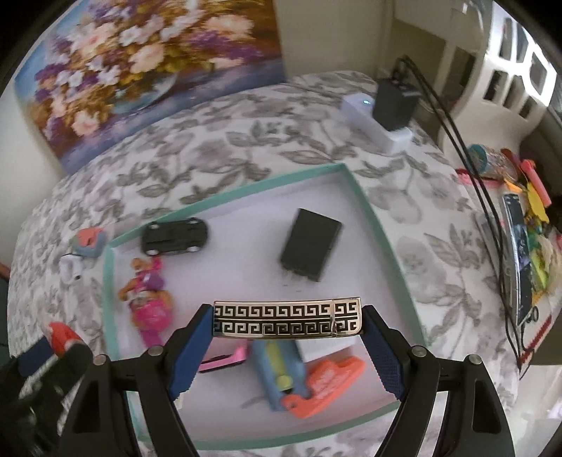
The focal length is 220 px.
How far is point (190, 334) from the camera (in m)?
0.084
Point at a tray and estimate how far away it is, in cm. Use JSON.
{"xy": [372, 214], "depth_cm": 18.3}
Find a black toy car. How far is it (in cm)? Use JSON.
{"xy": [174, 235], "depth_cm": 19.3}
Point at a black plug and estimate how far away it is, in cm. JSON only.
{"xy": [383, 116], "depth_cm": 21.6}
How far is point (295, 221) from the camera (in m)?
0.183
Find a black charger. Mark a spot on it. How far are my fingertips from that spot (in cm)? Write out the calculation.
Where the fingertips would meet: at (286, 307), depth ≈ 12.9 cm
Black charger: at (311, 244), depth ≈ 17.5 cm
Forward = object depth - fingertip depth = 17.5 - 12.9 = 4.6 cm
Right of the fingertips ≈ 2.1 cm
Down from the fingertips ≈ -3.9 cm
Total distance = √(forward² + right² + down²) = √(4.6² + 2.1² + (-3.9)²) = 6.4 cm
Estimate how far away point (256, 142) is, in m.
0.266
